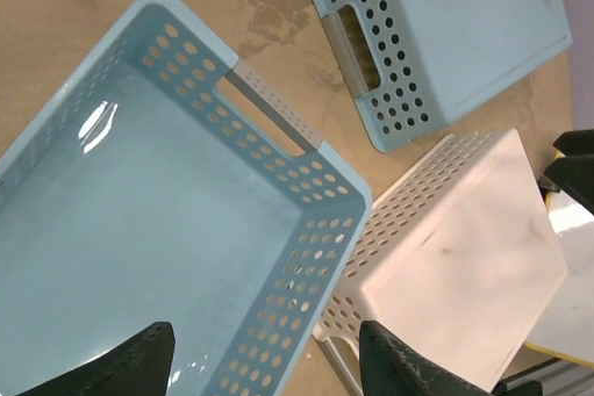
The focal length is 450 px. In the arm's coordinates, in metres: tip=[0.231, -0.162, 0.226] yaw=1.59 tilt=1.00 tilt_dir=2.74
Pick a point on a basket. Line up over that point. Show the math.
Basket: at (112, 264)
Going straight down, the gripper lands at: (117, 299)
Error right in the picture ≈ -0.004 m
Error up in the picture ≈ 0.026 m
Picture right, in the arm's axes = (cos(yaw), sin(yaw)) = (cos(1.59), sin(1.59)) = (-0.019, 1.000)
Picture up, in the arm's axes = (-sin(yaw), cos(yaw)) = (-1.000, -0.019)
Move = error right × picture right + error up × picture up = -0.004 × (-0.019, 1.000) + 0.026 × (-1.000, -0.019) = (-0.026, -0.004) m
New position = tip + move = (0.231, -0.162) + (-0.026, -0.004) = (0.205, -0.166) m
Distance to move = √((-0.026)² + (-0.004)²) = 0.026 m
Lined up before moving (within 0.02 m)? 0.026 ≥ 0.02, so no
